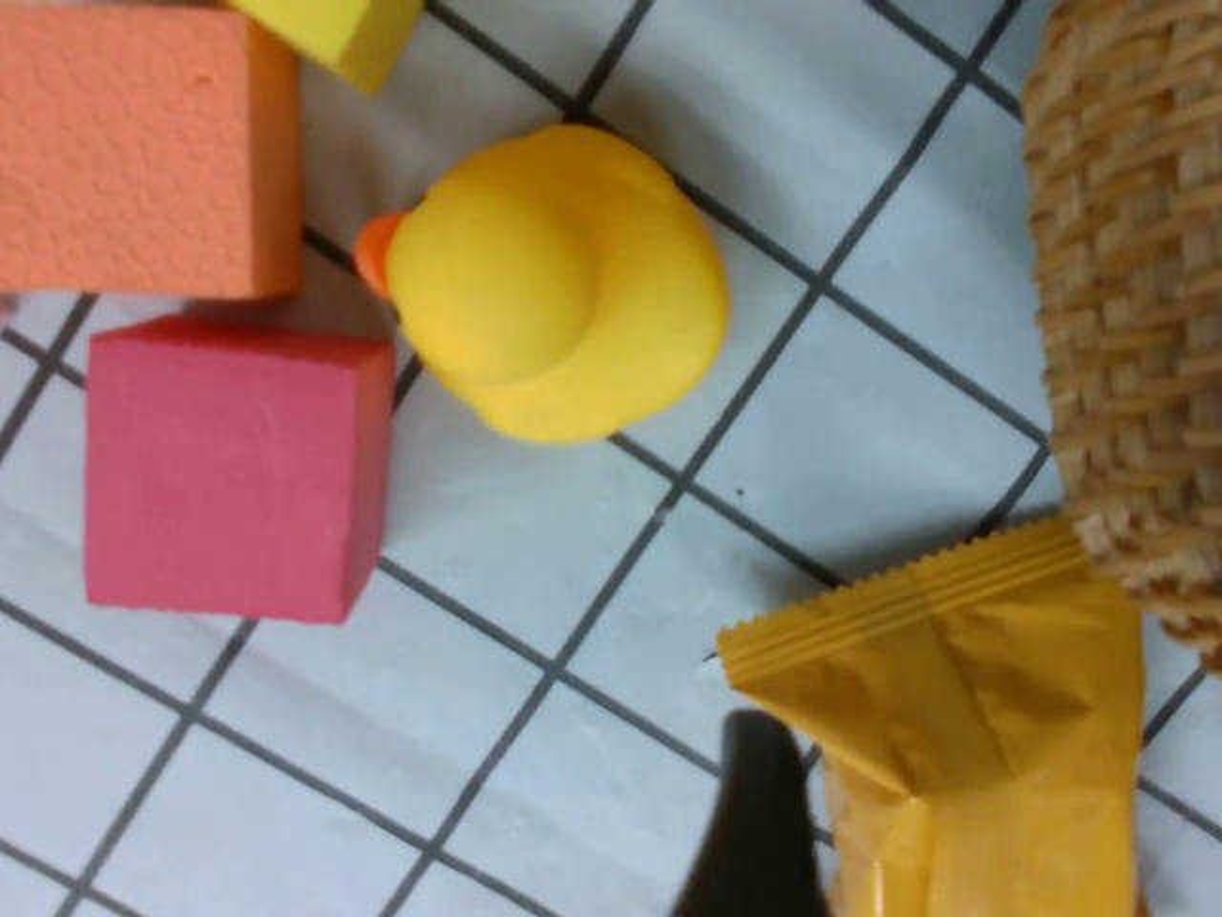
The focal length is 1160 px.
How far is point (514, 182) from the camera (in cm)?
15.8
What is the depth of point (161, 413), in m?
0.162
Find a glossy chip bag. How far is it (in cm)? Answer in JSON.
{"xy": [965, 686], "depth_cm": 18.2}
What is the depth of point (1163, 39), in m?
0.144
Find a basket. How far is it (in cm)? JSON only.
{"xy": [1121, 100], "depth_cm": 15.2}
